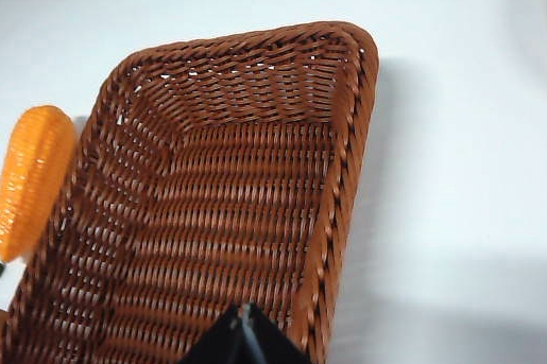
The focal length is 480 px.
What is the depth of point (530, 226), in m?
0.259
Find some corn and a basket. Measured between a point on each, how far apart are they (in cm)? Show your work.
Corn: pixel (45, 135), depth ≈ 37.3 cm
Basket: pixel (207, 194), depth ≈ 33.4 cm
Offset in the image plane ≈ 13.7 cm
Depth offset = 37.3 - 33.4 = 3.9 cm
Distance = √(offset in the image plane² + depth offset²) = √(13.7² + 3.9²) = 14.2 cm
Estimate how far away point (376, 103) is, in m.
0.331
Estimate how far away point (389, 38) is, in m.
0.352
